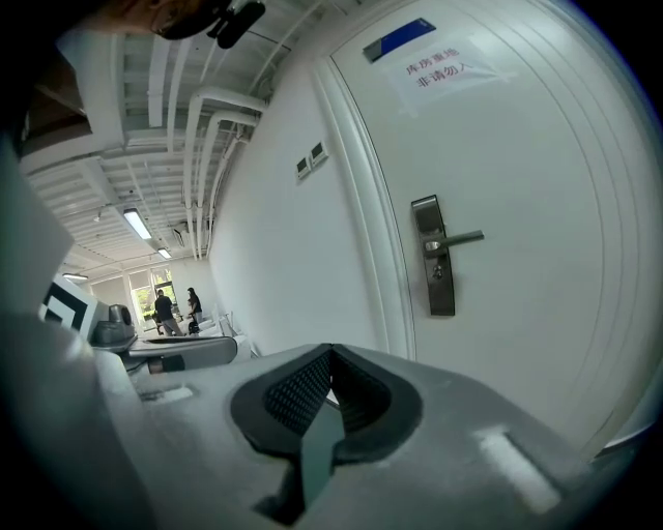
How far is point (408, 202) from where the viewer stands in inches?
15.25

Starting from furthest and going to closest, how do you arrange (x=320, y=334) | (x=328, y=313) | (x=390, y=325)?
(x=320, y=334) > (x=328, y=313) > (x=390, y=325)

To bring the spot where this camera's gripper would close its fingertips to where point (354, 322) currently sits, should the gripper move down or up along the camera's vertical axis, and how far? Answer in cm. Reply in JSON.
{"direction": "down", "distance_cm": 17.8}

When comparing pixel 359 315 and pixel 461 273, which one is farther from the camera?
pixel 359 315

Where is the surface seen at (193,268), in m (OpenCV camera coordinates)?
(-4.260, 0.119, 3.855)

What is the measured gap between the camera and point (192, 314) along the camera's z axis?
333.1cm

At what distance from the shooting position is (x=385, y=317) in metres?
0.484

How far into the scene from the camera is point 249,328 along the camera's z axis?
2004mm

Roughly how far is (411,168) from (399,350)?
569mm

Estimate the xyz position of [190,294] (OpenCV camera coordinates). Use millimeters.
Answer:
(-3961, 830, 3424)

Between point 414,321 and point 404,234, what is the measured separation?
0.267 metres

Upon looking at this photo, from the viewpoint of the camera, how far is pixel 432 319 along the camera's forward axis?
39.7cm

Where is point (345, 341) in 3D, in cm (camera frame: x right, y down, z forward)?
(5.8, 34.4, 66.1)

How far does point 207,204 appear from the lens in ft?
5.857

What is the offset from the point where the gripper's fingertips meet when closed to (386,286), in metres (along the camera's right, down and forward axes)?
(0.175, 0.014, 0.360)

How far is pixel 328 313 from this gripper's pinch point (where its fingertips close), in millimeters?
615

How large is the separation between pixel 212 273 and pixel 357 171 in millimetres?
5023

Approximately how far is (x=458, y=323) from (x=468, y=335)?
49mm

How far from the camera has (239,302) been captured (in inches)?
80.21

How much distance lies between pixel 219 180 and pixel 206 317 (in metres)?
4.250

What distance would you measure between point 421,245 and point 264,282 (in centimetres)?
110.8

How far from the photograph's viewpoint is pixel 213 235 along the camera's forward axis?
2673 mm

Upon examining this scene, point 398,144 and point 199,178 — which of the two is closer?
point 398,144

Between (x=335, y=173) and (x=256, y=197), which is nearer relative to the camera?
(x=335, y=173)

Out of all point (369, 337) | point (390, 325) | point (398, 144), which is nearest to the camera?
point (398, 144)

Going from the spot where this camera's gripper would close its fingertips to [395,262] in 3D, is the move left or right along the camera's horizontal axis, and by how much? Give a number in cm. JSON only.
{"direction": "right", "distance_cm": 19.2}

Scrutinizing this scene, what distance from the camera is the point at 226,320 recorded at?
2498 millimetres
